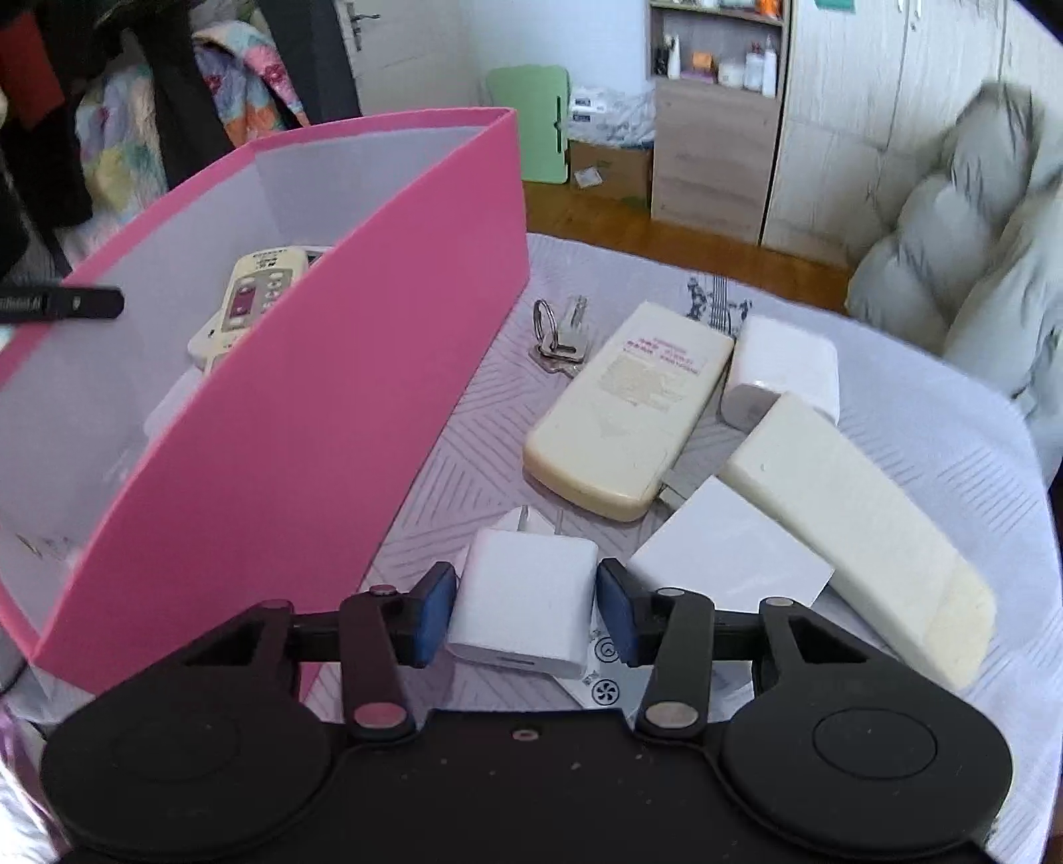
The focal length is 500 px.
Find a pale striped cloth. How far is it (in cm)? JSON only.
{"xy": [930, 425], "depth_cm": 20.6}
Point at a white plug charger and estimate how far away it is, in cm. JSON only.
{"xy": [525, 605], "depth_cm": 12.5}
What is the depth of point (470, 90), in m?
1.790
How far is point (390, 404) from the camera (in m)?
0.170
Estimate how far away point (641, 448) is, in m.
0.191
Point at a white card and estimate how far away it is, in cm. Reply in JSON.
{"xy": [731, 558], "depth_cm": 14.6}
